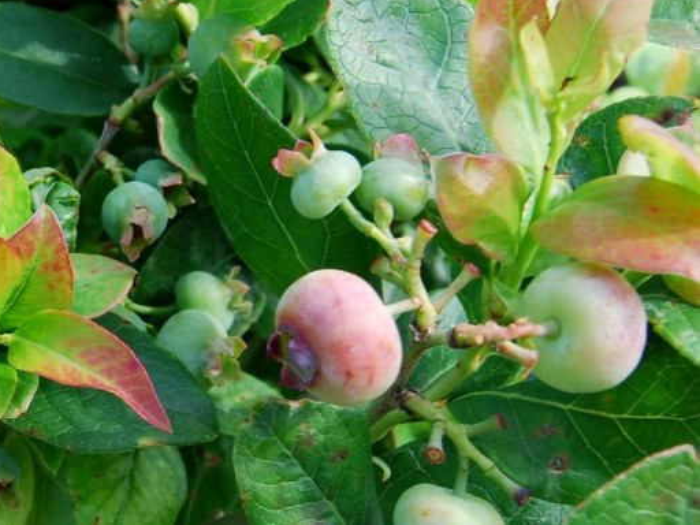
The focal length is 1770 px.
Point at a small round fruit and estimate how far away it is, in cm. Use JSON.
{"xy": [335, 338], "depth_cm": 16.3}
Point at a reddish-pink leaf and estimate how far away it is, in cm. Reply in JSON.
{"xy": [507, 56], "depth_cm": 17.3}
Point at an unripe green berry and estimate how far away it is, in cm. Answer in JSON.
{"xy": [326, 183], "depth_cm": 17.8}
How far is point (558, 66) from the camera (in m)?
0.17
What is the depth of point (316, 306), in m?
0.16
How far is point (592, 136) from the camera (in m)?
0.20
